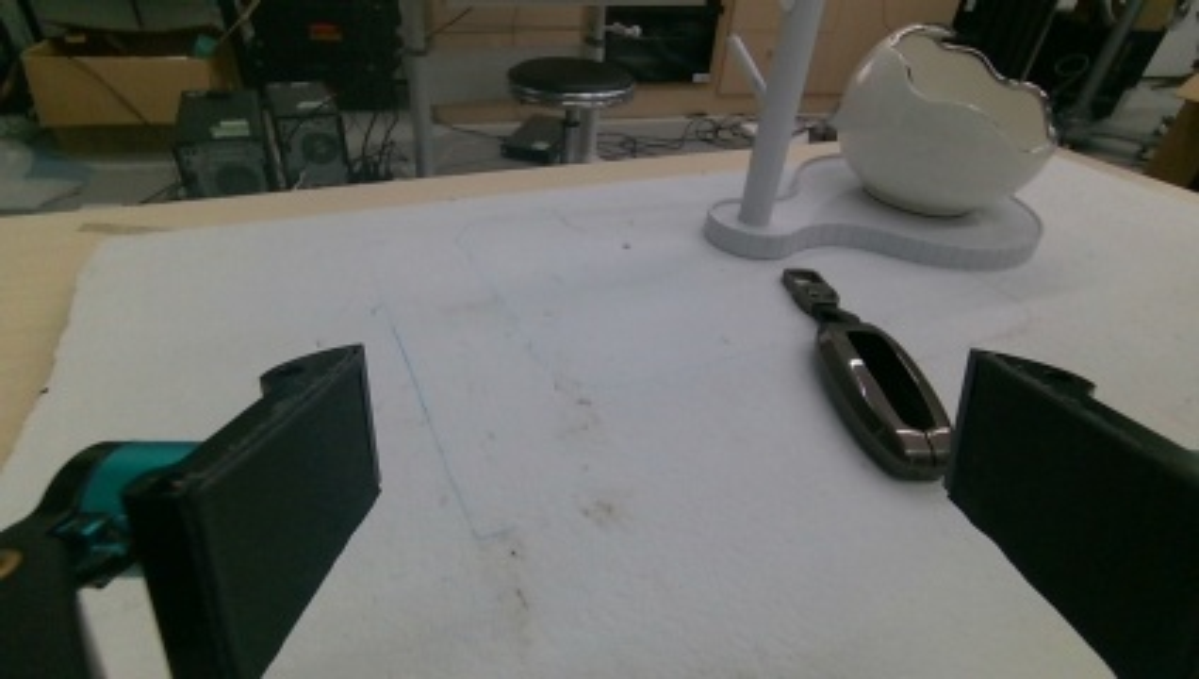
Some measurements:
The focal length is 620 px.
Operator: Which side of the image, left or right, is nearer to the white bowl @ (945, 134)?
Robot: Right.
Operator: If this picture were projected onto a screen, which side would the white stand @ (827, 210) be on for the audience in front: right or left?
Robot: Right.
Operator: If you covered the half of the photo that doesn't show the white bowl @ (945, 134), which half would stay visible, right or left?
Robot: Right.
